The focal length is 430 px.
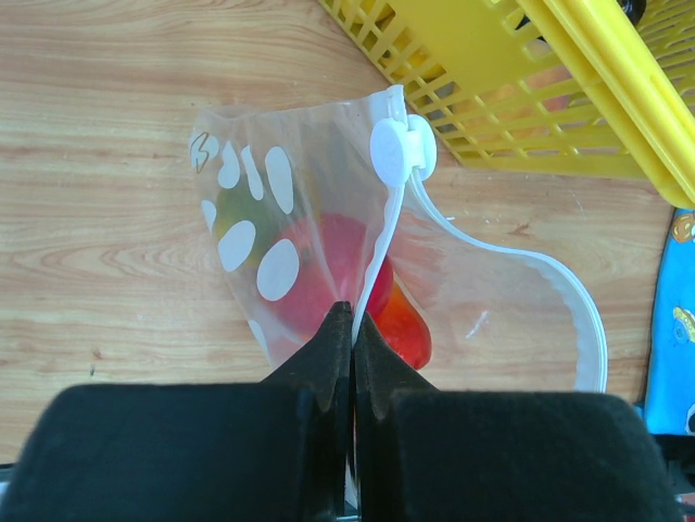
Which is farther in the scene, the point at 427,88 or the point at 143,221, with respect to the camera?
the point at 143,221

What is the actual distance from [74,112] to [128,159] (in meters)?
0.051

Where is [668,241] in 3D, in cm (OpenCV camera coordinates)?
(33.7, -2.4, 44.9)

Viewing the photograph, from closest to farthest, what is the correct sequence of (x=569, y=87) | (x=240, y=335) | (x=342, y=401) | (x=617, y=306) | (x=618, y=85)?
(x=342, y=401), (x=618, y=85), (x=569, y=87), (x=240, y=335), (x=617, y=306)

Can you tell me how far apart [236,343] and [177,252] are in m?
0.091

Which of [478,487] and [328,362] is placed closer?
[478,487]

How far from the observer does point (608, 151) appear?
0.727ft

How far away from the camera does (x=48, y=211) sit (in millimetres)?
328

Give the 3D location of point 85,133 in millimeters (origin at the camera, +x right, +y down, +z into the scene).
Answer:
(-211, -103, 328)

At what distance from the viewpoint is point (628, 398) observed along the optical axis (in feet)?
1.521

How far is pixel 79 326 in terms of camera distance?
0.342 m

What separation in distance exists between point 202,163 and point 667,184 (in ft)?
1.002

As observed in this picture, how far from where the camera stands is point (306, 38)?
1.162 ft

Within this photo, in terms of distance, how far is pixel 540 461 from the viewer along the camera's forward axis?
0.102 ft

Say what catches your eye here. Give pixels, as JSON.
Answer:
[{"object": "dotted bag", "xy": [262, 208]}, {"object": "white slider", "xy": [402, 150]}, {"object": "zipper", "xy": [393, 223]}]

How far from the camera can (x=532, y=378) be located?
435mm

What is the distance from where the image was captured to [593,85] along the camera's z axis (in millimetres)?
168

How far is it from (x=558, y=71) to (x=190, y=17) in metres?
0.286
